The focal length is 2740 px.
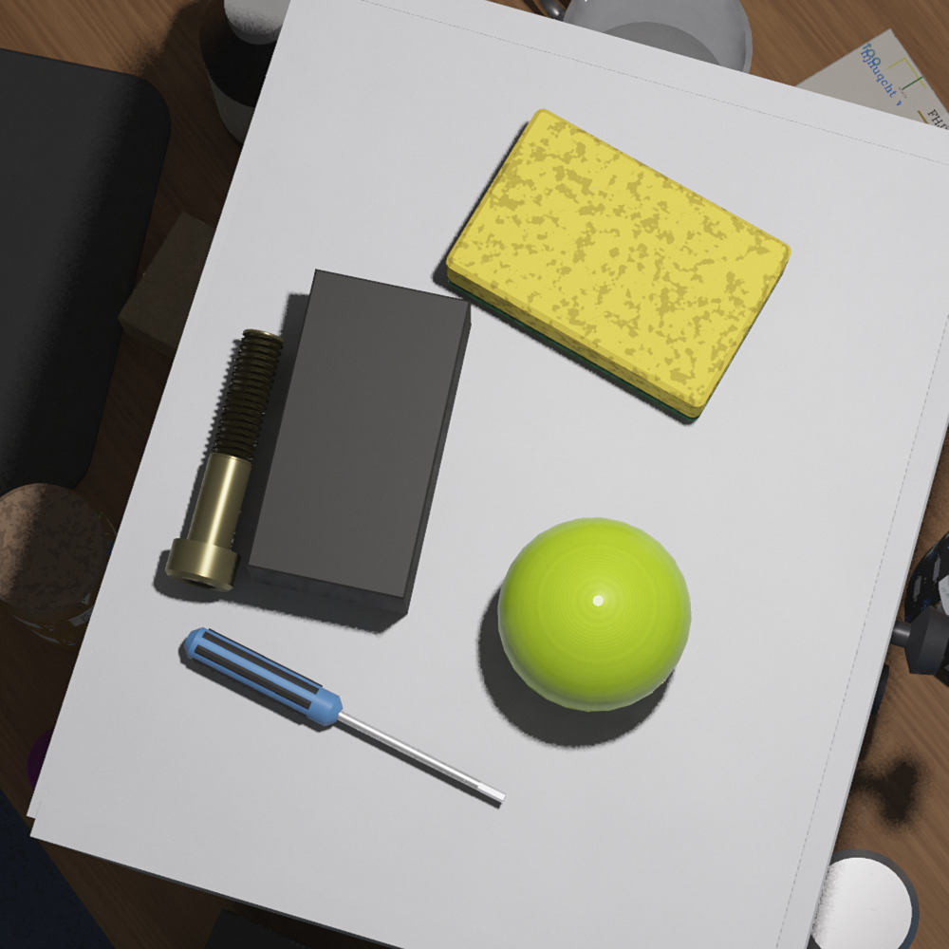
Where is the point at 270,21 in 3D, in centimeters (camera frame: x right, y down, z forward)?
(-9.1, -20.3, 122.9)

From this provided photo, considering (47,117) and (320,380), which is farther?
(47,117)

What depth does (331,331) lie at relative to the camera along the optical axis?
0.96 metres

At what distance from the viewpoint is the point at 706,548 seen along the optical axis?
3.217ft

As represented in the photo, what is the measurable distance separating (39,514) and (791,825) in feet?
1.29

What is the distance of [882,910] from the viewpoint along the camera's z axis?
3.821ft

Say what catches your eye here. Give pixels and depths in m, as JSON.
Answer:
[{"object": "sponge", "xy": [617, 264], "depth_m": 0.971}, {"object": "box", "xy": [360, 441], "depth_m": 0.949}]

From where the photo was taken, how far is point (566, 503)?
3.228ft

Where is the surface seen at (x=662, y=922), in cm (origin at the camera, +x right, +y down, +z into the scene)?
(6.6, 15.7, 95.6)

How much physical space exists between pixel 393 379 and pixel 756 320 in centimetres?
14.0

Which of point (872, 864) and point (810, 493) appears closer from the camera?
point (810, 493)

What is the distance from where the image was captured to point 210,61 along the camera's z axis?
1.27 m

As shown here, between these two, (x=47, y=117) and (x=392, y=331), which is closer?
(x=392, y=331)

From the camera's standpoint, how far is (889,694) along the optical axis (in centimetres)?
131.6

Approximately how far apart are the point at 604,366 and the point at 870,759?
1.307ft

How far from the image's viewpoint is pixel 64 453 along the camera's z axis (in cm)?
132.9

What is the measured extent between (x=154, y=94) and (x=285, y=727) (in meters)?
0.49

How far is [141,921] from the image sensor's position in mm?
1298
